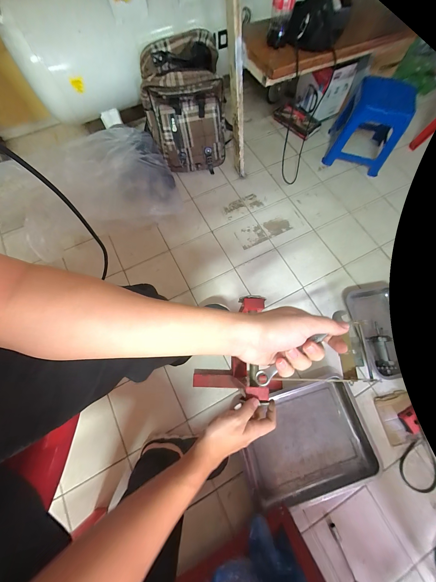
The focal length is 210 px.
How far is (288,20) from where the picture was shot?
0.589 m

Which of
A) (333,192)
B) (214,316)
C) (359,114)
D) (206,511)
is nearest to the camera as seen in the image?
(214,316)

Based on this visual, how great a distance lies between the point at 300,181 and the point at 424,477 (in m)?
1.093

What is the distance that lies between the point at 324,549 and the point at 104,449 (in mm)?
671

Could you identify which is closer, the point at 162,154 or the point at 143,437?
the point at 143,437

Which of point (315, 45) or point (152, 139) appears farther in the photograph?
point (152, 139)

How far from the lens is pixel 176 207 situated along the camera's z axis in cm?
89.7

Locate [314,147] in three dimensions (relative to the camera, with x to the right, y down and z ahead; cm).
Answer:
(45.2, -67.0, 99.5)

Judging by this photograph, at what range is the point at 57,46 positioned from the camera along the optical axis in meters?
0.809

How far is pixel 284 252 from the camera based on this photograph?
2.759 feet

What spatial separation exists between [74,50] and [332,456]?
1.674 meters

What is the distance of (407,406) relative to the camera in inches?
25.72

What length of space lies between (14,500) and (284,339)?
40.9 cm

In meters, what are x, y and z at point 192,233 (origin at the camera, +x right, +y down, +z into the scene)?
(-0.108, -0.242, 0.890)

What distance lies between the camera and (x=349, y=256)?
84.2 cm

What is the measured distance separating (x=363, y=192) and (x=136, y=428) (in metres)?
1.251

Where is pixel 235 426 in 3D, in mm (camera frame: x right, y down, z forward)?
(26, 196, 309)

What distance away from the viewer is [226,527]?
0.575 metres

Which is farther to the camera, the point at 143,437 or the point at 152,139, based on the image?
the point at 152,139

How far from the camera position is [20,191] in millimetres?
630

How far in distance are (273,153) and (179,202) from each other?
521 mm

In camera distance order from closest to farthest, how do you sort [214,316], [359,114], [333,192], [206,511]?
[214,316] < [206,511] < [359,114] < [333,192]

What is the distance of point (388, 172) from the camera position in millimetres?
941
